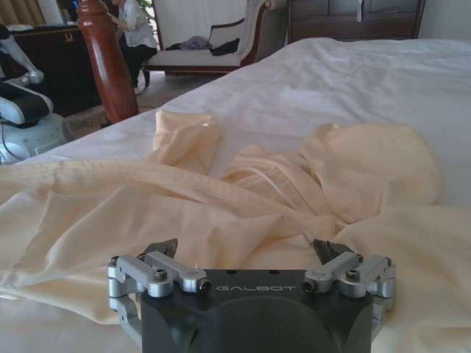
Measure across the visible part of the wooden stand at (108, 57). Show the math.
Real size ≈ 8.5 cm
Edge pixels: (91, 63), (121, 54)
Apparent size = √((121 - 91)² + (63 - 54)²) = 31 px
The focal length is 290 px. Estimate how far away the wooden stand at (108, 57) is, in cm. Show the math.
Distance from the camera = focal length × real size / apparent size = 290 × 8.5 / 31 = 79.5 cm
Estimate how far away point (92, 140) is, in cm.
54.0
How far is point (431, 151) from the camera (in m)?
0.33
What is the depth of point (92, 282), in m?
0.24
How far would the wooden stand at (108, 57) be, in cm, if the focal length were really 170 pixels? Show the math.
Distance from the camera = focal length × real size / apparent size = 170 × 8.5 / 31 = 46.6 cm
